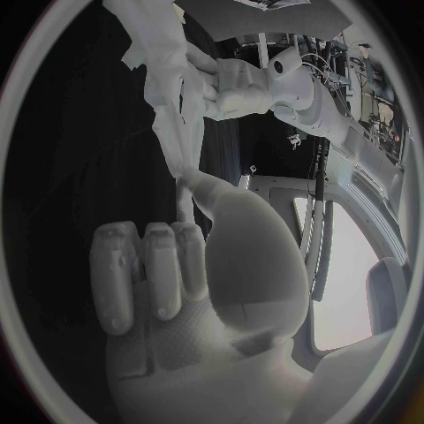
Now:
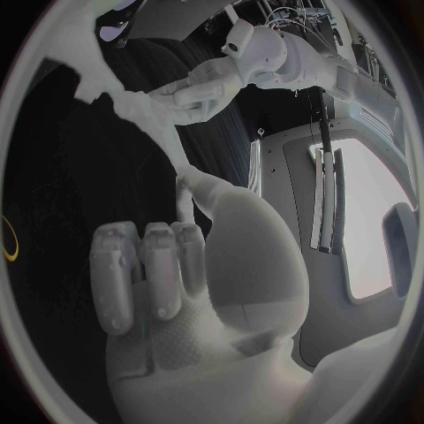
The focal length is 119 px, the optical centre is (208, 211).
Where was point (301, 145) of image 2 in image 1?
[287, 194]
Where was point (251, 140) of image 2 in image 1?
[242, 172]
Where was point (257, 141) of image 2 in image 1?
[247, 176]
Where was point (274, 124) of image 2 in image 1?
[266, 167]
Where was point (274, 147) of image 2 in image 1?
[261, 187]
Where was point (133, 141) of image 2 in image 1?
[134, 107]
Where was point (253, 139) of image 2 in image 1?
[245, 173]
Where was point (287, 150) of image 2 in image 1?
[273, 194]
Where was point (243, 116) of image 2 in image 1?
[241, 147]
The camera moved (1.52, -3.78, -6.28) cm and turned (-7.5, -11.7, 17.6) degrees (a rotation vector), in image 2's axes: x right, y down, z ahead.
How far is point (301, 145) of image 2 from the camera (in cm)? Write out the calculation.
Match in image 1: (287, 194)
Lens distortion: too large to triangulate
Depth by eye ≈ 175.5 cm
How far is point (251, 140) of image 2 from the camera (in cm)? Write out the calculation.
Match in image 1: (242, 172)
Lens distortion: too large to triangulate
Depth by eye ≈ 276.0 cm
